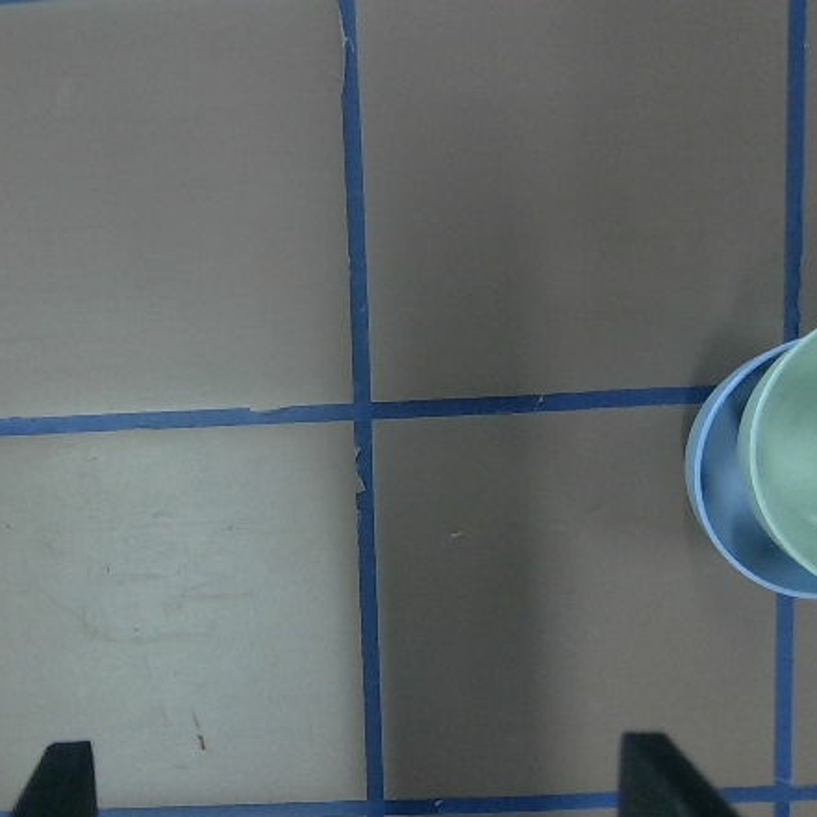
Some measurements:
left or right from the gripper to the green bowl at x=804, y=445: right
left or right from the gripper to the blue bowl at x=714, y=473: right
Image vertical correction to aim the jaws at the blue bowl at x=714, y=473: up
Image up/down needed from the gripper's centerline for the green bowl at x=804, y=445: up
the blue bowl at x=714, y=473 approach-axis distance ahead of gripper: 0.29 metres
end effector to the green bowl at x=804, y=445 axial: 0.32 metres
